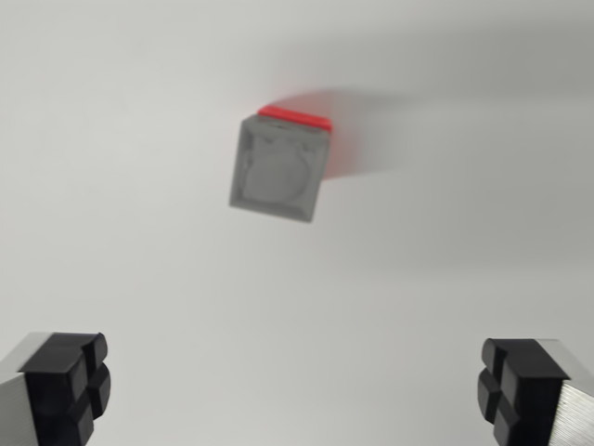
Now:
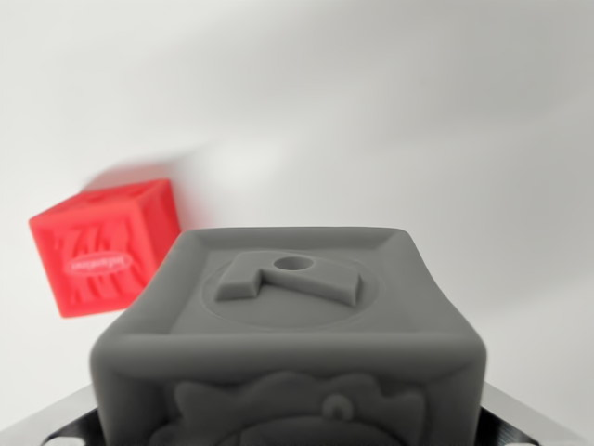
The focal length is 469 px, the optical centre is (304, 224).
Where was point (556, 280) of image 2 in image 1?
[543, 284]
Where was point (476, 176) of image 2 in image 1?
[524, 196]
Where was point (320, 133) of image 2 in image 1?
[441, 129]
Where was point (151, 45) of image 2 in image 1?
[362, 30]
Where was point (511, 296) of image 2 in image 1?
[511, 285]
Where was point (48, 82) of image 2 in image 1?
[284, 24]
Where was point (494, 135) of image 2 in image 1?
[546, 174]
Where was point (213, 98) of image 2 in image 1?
[384, 79]
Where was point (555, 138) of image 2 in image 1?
[581, 192]
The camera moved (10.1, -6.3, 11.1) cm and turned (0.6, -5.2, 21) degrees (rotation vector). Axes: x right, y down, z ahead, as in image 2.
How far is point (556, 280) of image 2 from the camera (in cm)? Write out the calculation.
Same point in image 1: (543, 284)
Lens distortion: small
With the camera's turn undone = (543, 284) rotated by (-0.6, 5.2, -21) degrees = (606, 190)
Disparity in y = 190 − 280 = -90 px
Pixels from centre = 190 − 224 = -34 px
Depth = (focal length × move down − pixels from centre × move ahead) / disparity = (469 × (-6.3) − (-34) × 11.1) / (-90) = (-2954.7 − (-377.4)) / (-90) = -2577.3 / (-90) = 28.6 cm
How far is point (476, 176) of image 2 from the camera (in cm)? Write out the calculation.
Same point in image 1: (524, 196)
Lens distortion: small
With the camera's turn undone = (524, 196) rotated by (-0.6, 5.2, -21) degrees = (552, 111)
Disparity in x = 552 − 476 = 76 px
Pixels from centre = 552 − 304 = 248 px
Depth = (focal length × move right − pixels from centre × move ahead) / disparity = (469 × 10.1 − 248 × 11.1) / 76 = (4736.9 − 2752.8) / 76 = 1984.1 / 76 = 26.1 cm
